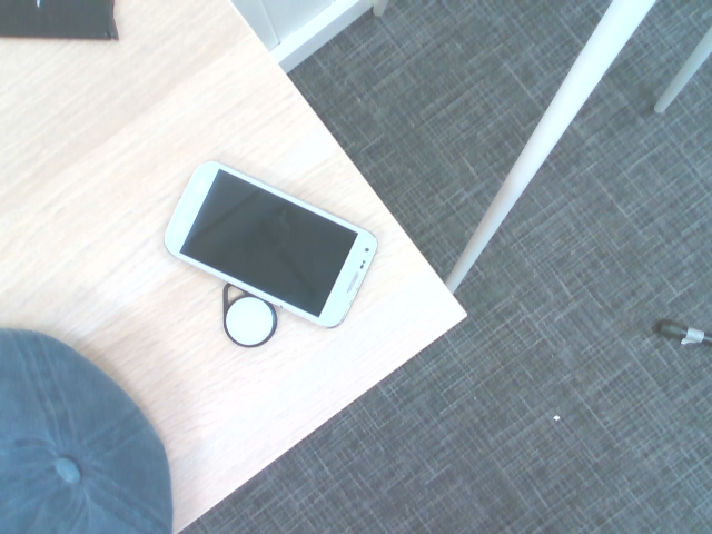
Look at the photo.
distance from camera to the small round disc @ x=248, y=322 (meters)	0.44
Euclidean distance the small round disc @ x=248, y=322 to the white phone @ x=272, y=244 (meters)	0.05
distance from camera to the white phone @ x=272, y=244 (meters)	0.44
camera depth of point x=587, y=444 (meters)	1.23
